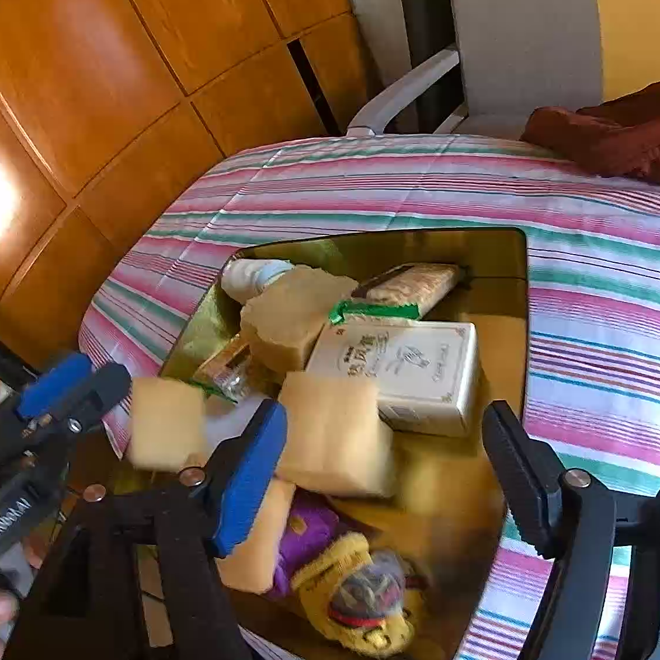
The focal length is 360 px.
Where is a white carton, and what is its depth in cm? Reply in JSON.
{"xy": [421, 365], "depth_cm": 19.0}
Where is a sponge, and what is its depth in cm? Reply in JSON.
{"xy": [282, 320], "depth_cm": 23.5}
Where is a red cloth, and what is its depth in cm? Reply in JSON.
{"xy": [655, 134], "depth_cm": 23.9}
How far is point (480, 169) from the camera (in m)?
0.365
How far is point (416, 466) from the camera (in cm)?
19.7
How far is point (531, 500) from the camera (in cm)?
6.9
